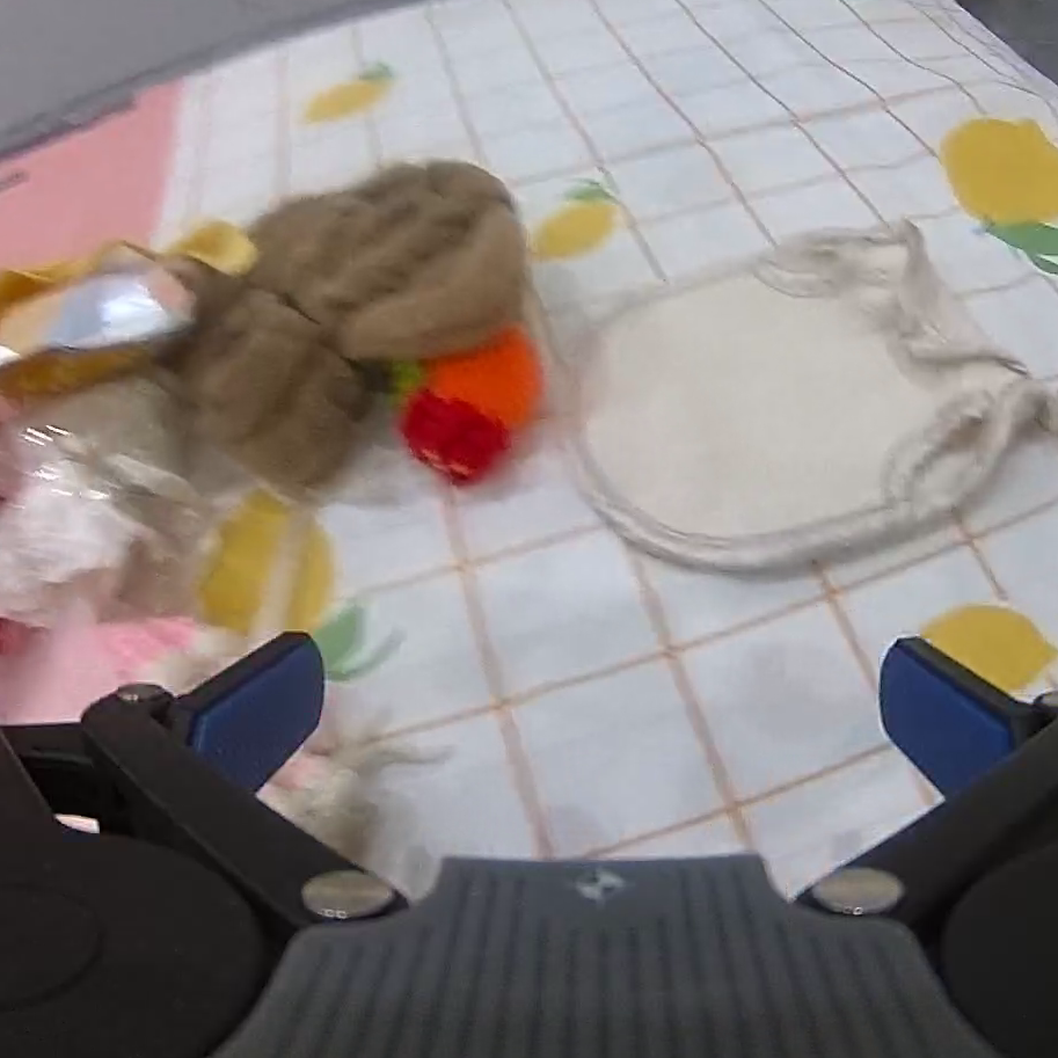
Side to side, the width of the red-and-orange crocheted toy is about 4.5 centimeters.
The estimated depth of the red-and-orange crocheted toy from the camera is 25.2 centimeters.
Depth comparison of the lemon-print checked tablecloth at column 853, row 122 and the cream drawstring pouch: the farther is the lemon-print checked tablecloth.
